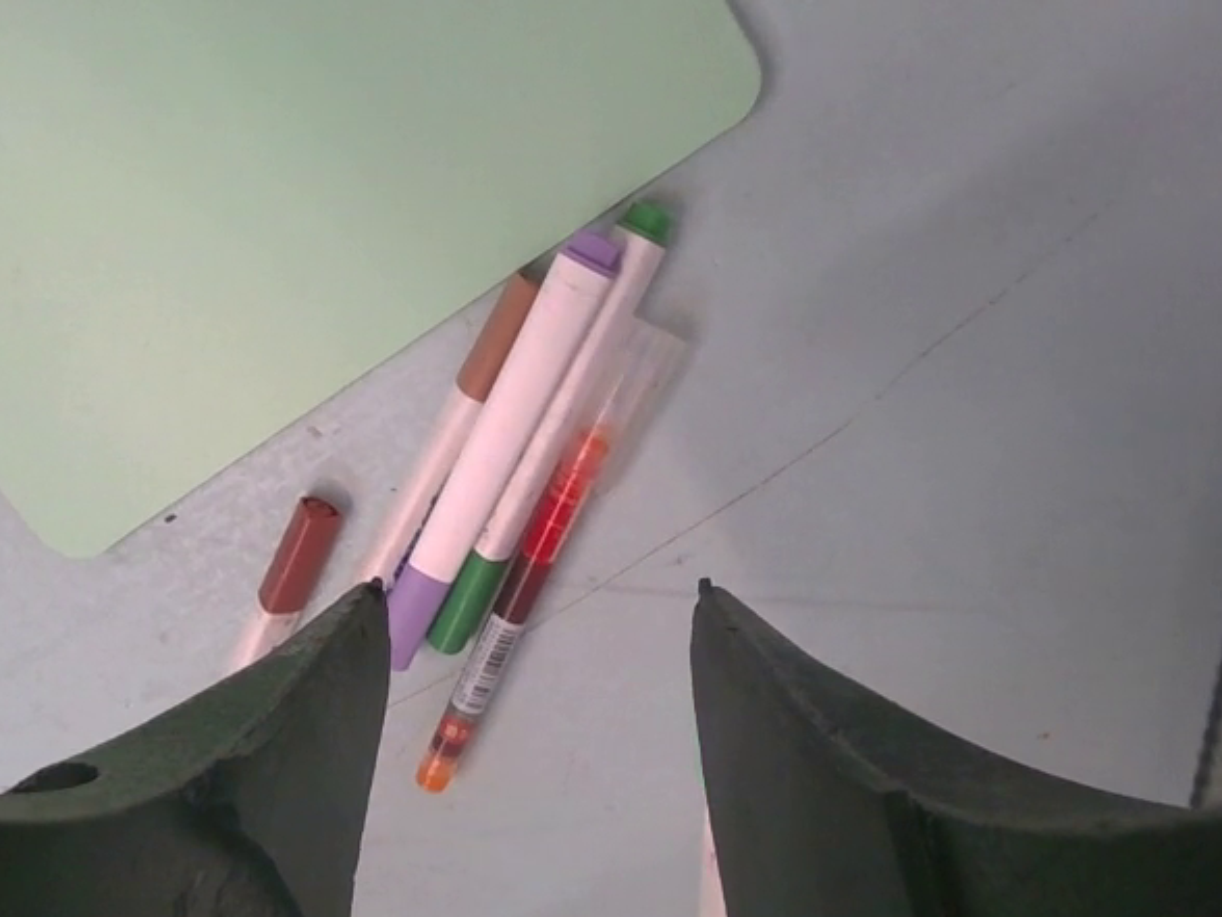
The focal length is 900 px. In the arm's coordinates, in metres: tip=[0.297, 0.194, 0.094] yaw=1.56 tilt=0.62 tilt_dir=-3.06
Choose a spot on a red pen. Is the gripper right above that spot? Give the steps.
Red pen: at (622, 396)
Spot straight below the gripper: (560, 486)
Offset right in the image: about 0.015 m
Offset up in the image: about 0.022 m
Image right, in the arm's axes = (cos(yaw), sin(yaw)) = (cos(1.56), sin(1.56)) = (0.011, 1.000)
Image up, in the arm's axes = (-sin(yaw), cos(yaw)) = (-1.000, 0.011)
Move = offset right * image right + offset up * image up = 0.015 * (0.011, 1.000) + 0.022 * (-1.000, 0.011) = (-0.022, 0.015) m
Target = tip + move = (0.297, 0.194) + (-0.022, 0.015) = (0.275, 0.209) m
Distance to move = sqrt((-0.022)^2 + 0.015^2) = 0.027 m
Lined up (within 0.02 m)? 0.027 >= 0.02, so no
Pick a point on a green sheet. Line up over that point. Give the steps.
Green sheet: at (140, 206)
Spot straight below the gripper: (560, 486)
Offset right in the image: about -0.103 m
Offset up in the image: about 0.067 m
Image right, in the arm's axes = (cos(yaw), sin(yaw)) = (cos(1.56), sin(1.56)) = (0.011, 1.000)
Image up, in the arm's axes = (-sin(yaw), cos(yaw)) = (-1.000, 0.011)
Move = offset right * image right + offset up * image up = -0.103 * (0.011, 1.000) + 0.067 * (-1.000, 0.011) = (-0.068, -0.102) m
Target = tip + move = (0.297, 0.194) + (-0.068, -0.102) = (0.229, 0.092) m
Distance to move = sqrt((-0.068)^2 + (-0.102)^2) = 0.123 m
Lined up before the move (within 0.02 m)? 0.123 >= 0.02, so no
